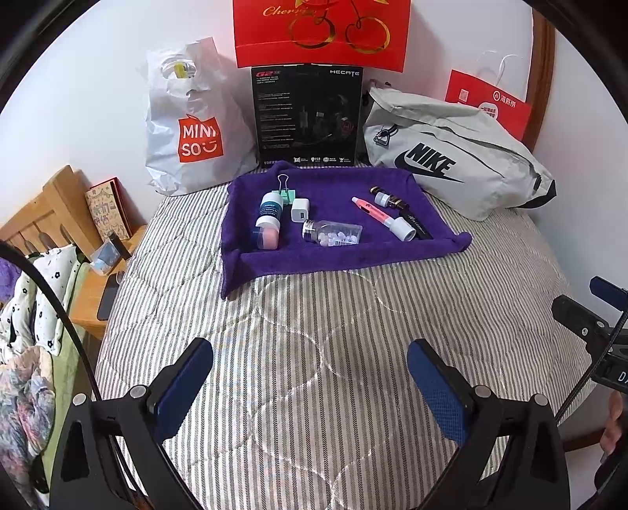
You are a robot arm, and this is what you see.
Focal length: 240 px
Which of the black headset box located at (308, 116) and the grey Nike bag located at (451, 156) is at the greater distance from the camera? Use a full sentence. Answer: Out of the black headset box located at (308, 116) and the grey Nike bag located at (451, 156), the one further from the camera is the black headset box.
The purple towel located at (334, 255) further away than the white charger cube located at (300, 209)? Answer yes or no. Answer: no
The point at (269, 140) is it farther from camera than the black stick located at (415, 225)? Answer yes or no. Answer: yes
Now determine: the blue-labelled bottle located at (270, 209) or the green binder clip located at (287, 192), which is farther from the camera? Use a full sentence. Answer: Between the blue-labelled bottle located at (270, 209) and the green binder clip located at (287, 192), the object deeper in the scene is the green binder clip.
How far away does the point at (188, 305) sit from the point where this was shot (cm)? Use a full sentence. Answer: The distance from the camera to the point at (188, 305) is 30 cm.
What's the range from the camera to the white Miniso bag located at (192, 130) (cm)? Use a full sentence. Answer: The white Miniso bag located at (192, 130) appears at a camera distance of 34 cm.
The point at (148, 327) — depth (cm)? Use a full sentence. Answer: The point at (148, 327) lies at roughly 27 cm from the camera.
